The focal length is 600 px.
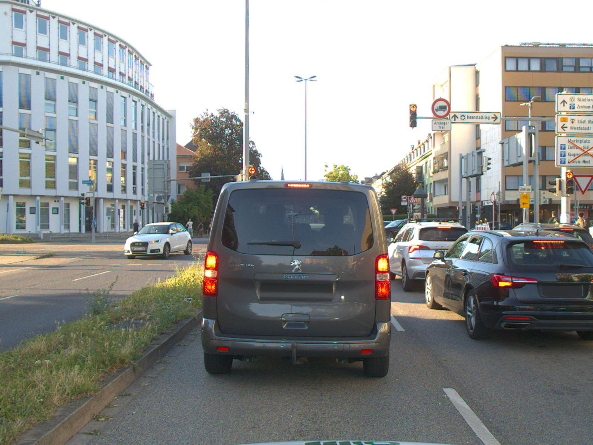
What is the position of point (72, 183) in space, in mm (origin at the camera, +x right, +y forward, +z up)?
(-23442, 63845, 3908)

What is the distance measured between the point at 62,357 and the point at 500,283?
5.07 meters

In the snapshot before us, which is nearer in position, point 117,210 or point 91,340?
point 91,340

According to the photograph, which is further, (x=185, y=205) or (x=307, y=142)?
(x=185, y=205)

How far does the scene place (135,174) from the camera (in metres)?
71.1

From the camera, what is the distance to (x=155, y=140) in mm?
78768

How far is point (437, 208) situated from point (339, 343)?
73226 millimetres

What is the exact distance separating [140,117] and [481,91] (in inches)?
1556

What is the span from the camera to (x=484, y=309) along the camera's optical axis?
768 centimetres

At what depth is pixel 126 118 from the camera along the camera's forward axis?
68929 mm

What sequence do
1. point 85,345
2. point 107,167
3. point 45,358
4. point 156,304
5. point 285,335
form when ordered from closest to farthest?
point 285,335, point 45,358, point 85,345, point 156,304, point 107,167

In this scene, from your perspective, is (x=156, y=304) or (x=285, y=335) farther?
(x=156, y=304)

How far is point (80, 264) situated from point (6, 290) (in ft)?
26.6

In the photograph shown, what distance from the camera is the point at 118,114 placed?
221 feet

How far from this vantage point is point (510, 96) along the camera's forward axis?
5882cm

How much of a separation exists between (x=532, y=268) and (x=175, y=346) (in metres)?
4.46

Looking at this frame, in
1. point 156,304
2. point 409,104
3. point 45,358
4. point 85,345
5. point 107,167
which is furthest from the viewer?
point 107,167

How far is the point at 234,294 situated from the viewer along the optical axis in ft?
18.1

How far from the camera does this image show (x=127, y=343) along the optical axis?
21.5ft

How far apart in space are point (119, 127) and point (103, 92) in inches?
162

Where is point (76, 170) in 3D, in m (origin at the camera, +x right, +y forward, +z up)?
(-22.94, 63.63, 5.15)

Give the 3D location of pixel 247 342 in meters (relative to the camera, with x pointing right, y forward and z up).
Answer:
(-0.44, 5.41, -1.03)

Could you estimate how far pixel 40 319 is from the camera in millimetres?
9690
